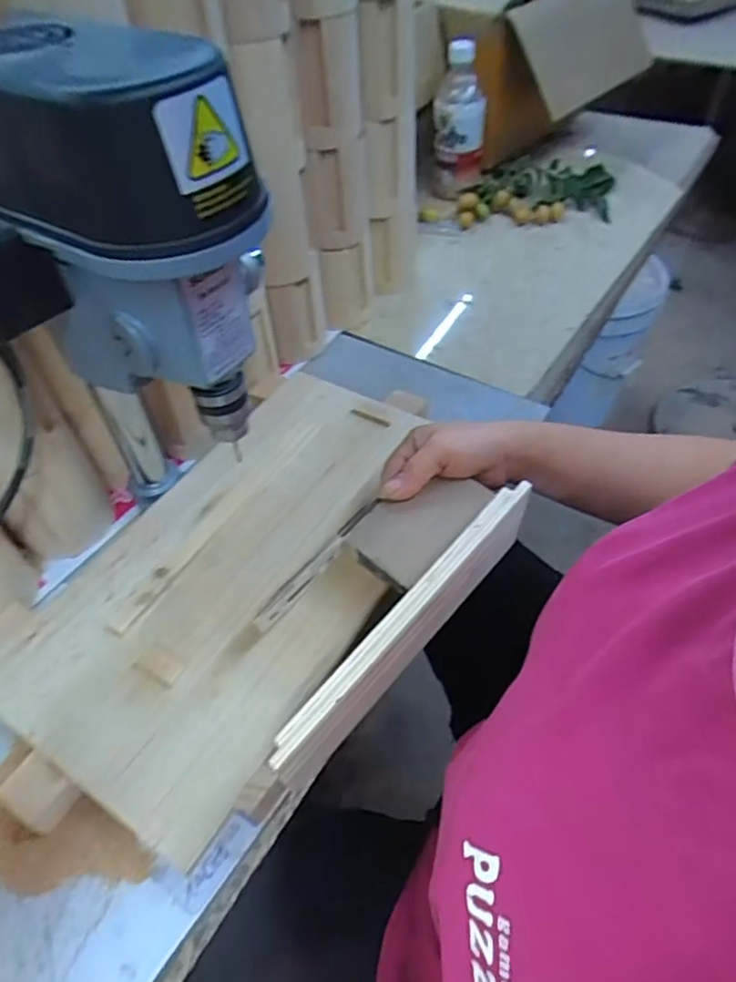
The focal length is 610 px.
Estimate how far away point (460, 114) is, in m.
0.816
